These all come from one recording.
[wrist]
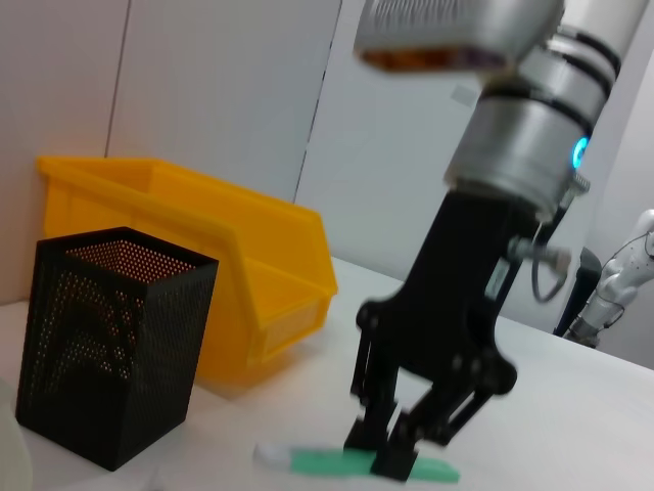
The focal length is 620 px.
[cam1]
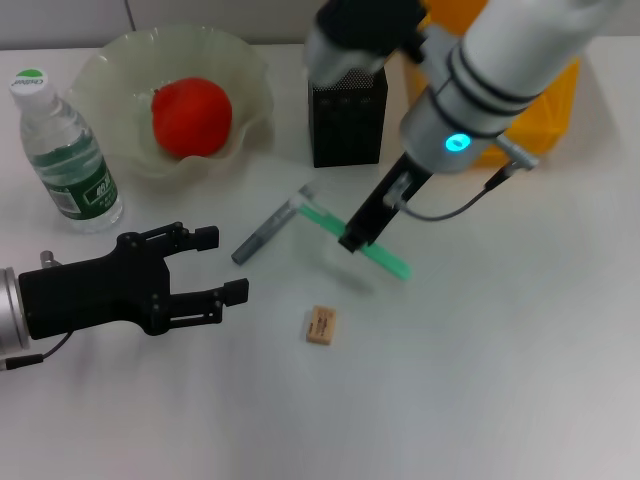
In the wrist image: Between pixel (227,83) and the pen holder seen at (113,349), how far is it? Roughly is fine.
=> approximately 17 inches
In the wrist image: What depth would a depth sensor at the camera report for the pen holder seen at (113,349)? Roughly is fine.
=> approximately 13 inches
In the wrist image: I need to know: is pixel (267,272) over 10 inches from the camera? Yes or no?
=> yes
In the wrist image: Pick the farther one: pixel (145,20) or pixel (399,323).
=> pixel (145,20)
